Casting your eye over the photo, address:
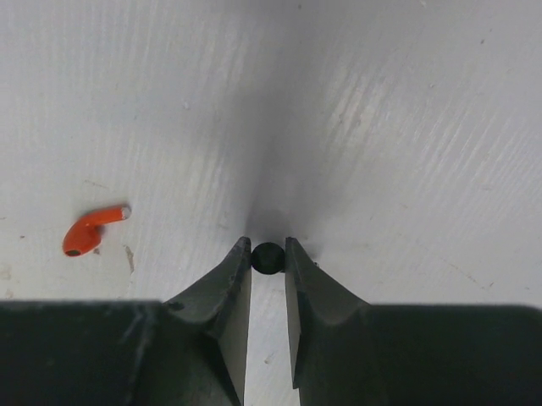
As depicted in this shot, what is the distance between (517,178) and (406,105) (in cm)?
6.0

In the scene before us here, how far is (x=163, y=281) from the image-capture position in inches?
6.58

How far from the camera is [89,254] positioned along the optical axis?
16.1cm

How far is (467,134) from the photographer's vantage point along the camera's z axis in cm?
13.0

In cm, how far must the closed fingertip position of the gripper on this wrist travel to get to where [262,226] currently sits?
0.9

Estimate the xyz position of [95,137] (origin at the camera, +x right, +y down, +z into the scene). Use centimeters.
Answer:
(-7.2, -2.8, 13.4)

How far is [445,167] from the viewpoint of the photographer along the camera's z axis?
136 mm

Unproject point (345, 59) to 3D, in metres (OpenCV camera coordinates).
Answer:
(0.026, -0.053, 0.119)

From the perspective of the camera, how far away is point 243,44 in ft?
0.385

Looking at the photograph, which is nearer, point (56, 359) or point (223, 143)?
point (56, 359)

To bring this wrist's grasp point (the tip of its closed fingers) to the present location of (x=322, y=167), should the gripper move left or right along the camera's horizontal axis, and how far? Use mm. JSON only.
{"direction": "right", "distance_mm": 22}

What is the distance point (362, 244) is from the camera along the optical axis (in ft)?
0.508

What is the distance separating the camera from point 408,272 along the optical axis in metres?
0.162

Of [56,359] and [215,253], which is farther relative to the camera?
[215,253]

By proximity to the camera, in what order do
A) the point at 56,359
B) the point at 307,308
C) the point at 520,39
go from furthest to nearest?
1. the point at 520,39
2. the point at 307,308
3. the point at 56,359

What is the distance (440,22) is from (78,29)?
12.7cm

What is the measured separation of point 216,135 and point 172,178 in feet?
0.090

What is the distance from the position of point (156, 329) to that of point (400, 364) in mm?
24

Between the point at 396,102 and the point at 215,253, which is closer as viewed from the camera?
the point at 396,102

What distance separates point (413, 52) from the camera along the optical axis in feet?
0.385

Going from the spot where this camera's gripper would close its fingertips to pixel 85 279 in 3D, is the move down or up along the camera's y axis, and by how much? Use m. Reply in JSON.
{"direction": "down", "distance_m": 0.021}

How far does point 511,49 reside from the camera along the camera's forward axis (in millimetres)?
116

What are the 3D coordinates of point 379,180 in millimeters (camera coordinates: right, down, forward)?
(46, -11, 140)

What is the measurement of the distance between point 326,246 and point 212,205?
56mm

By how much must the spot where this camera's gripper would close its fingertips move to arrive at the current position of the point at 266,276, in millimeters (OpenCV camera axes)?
(-2, 18, 15)

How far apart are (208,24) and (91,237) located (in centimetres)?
10.2

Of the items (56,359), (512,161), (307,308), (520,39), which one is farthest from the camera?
(512,161)
